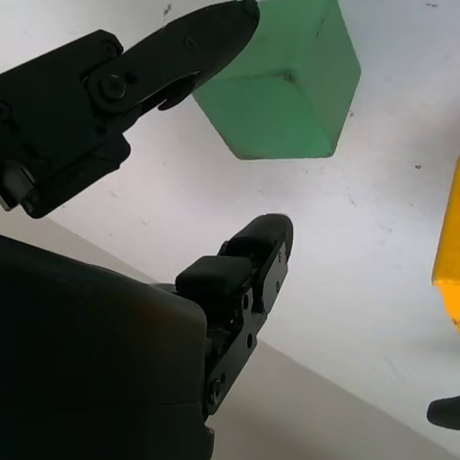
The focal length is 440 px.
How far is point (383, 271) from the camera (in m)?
0.34
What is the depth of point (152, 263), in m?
0.62
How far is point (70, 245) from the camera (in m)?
0.67
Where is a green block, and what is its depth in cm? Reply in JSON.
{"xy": [279, 103], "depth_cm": 16.4}
